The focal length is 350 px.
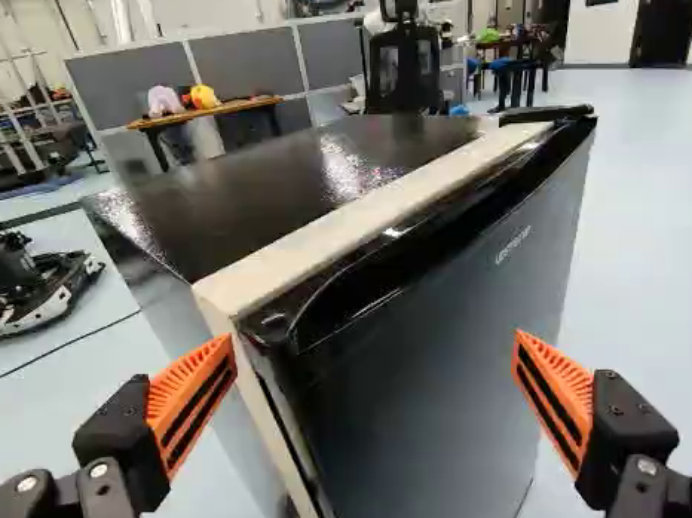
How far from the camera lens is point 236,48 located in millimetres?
2618

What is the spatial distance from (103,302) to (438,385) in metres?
2.013

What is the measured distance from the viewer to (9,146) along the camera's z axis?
397.4 cm

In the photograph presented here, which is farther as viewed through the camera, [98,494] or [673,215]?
[673,215]

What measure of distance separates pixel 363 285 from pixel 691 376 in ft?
4.004

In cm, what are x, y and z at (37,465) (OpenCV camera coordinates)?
(-89.3, 60.0, 106.2)

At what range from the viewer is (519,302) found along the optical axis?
34.7 cm

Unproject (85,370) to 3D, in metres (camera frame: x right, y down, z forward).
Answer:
(-0.980, 0.421, 1.395)

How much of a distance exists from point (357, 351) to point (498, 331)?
0.202 meters

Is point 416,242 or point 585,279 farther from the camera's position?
point 585,279

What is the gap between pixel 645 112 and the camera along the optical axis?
3.240 metres

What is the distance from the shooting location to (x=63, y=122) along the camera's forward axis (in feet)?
15.381

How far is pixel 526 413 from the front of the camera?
1.703 ft

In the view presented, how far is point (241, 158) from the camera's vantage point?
0.449m

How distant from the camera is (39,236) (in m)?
2.848

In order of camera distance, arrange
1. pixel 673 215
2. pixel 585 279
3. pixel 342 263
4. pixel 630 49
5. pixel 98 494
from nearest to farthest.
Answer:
pixel 98 494 < pixel 342 263 < pixel 585 279 < pixel 673 215 < pixel 630 49

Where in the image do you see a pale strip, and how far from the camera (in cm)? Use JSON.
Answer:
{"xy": [340, 223], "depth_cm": 23.4}

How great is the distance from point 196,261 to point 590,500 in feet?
0.719
